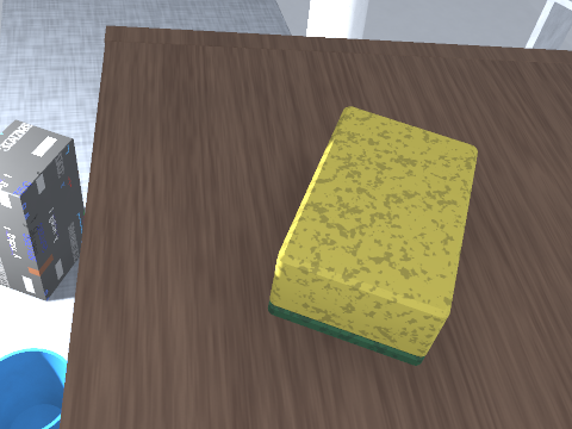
Operator: Which is the more faraway one, the box at (26, 207) or the sponge at (378, 237)?
Robot: the box
Operator: Which is the more faraway one, the spot at pixel (434, 418) or the cup at (22, 403)?
Robot: the cup at (22, 403)
Operator: Which is the more faraway one, the spot at pixel (540, 380) or the spot at pixel (22, 259)?
Robot: the spot at pixel (22, 259)
Operator: Which is the more faraway one, the spot at pixel (33, 105) or the spot at pixel (45, 409)?
Robot: the spot at pixel (33, 105)
Operator: Which is the more faraway one, the spot at pixel (35, 134) or the spot at pixel (104, 347)?
Robot: the spot at pixel (35, 134)
Operator: what's the real distance the sponge at (378, 237) to the box at (26, 207)
[inches]
Robot: around 19 inches
Operator: What is the Euclidean distance between the spot at pixel (22, 259) and the cup at (22, 403) (inches)?
Robot: around 6 inches
Operator: What is the direct line distance between the spot at pixel (35, 134) and the spot at pixel (33, 105) (inches)?
Robot: around 13 inches
